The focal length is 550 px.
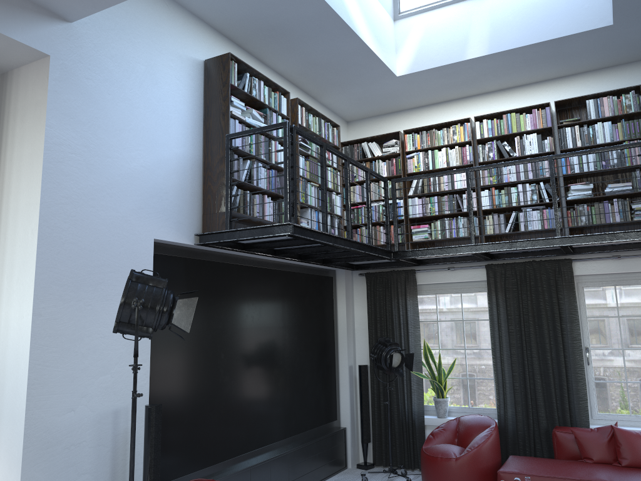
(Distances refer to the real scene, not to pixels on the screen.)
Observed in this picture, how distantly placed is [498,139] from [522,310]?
2.03 m

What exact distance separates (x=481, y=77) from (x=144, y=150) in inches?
161

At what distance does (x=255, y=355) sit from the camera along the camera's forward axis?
5.49m

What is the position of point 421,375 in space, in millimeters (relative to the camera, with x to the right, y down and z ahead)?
(1194, 1856, 6552)

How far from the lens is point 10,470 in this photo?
322 cm

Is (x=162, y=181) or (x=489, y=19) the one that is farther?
(x=489, y=19)

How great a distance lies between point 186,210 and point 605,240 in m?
3.87

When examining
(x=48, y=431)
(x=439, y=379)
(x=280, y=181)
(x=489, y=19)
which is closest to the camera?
(x=48, y=431)

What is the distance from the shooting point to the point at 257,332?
557cm

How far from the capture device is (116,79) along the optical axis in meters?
4.14

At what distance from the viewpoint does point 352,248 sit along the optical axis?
523 centimetres

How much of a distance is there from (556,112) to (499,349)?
279 cm

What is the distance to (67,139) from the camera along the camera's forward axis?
3.70 m

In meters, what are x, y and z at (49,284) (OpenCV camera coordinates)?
(-1.69, 0.41, 3.47)

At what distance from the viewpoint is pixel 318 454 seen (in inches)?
244

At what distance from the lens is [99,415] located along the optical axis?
3680 millimetres

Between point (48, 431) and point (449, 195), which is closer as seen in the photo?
point (48, 431)

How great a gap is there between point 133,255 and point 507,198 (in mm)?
4243

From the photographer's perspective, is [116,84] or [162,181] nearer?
[116,84]

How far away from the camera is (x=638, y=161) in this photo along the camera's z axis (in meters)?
5.79

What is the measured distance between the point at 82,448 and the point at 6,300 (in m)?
1.05

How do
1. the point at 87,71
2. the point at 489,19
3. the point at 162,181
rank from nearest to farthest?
the point at 87,71 → the point at 162,181 → the point at 489,19

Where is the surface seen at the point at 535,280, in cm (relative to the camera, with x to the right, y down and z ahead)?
(242, 70, 625)
